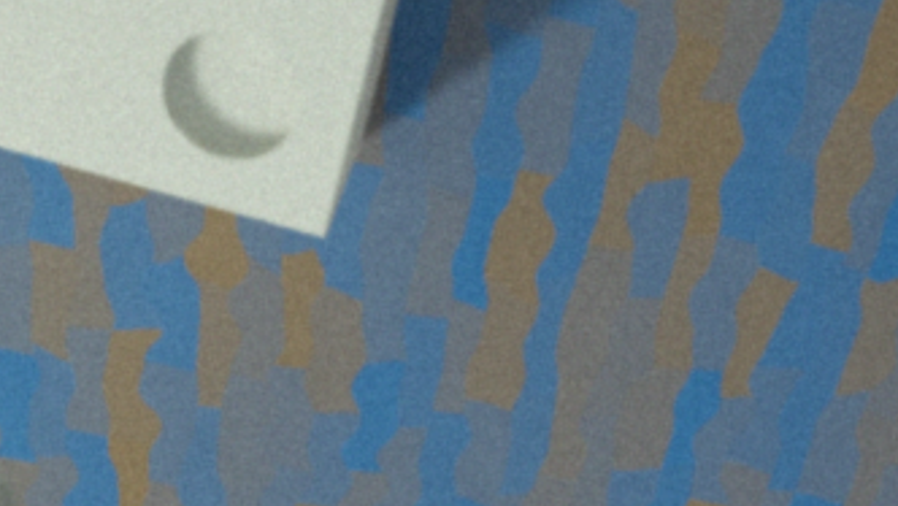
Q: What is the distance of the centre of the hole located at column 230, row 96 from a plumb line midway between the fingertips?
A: approximately 6 centimetres
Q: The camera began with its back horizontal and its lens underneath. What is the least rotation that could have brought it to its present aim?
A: approximately 27°
